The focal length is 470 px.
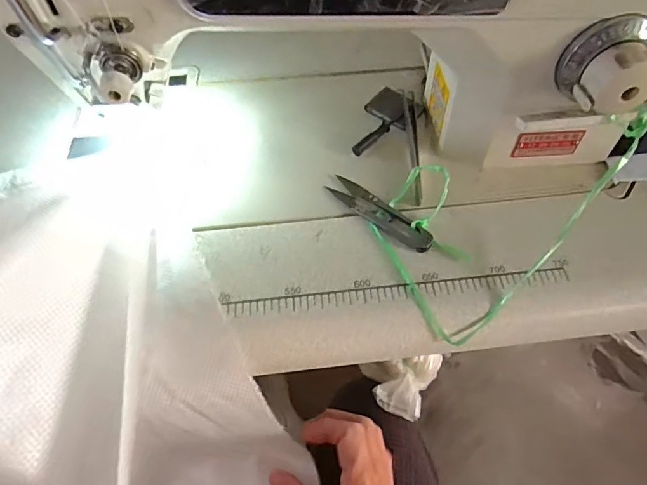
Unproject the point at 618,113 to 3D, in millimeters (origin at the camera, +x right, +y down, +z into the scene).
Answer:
(198, -87, 309)

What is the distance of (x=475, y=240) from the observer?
35.6 centimetres

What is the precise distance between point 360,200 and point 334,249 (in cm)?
4.9

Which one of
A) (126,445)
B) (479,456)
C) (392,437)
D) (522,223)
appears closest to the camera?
(126,445)

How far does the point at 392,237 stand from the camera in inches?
14.07

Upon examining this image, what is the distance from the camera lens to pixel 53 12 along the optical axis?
0.277 meters

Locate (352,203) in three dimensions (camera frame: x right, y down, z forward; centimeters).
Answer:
(2.3, -3.1, 37.6)

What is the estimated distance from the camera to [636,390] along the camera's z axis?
67.3 centimetres

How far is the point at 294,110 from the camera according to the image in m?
0.446

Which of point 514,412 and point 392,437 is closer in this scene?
point 392,437

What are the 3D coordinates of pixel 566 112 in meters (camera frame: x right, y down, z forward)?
(0.173, -0.093, 0.330)

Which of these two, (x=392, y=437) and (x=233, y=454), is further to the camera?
(x=392, y=437)

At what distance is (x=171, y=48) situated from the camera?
0.987 ft

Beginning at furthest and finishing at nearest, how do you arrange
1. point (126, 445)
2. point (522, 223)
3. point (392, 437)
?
point (392, 437) → point (522, 223) → point (126, 445)

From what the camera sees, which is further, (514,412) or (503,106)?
(514,412)

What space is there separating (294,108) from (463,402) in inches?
20.18

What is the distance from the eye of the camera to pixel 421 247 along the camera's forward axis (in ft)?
1.141

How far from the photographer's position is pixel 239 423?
33.2cm

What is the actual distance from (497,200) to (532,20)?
14.1 centimetres

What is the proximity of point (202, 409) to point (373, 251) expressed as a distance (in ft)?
0.530

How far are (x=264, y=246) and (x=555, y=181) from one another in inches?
9.64

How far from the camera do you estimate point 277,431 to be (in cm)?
34.1

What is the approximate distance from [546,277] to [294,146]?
0.232 m
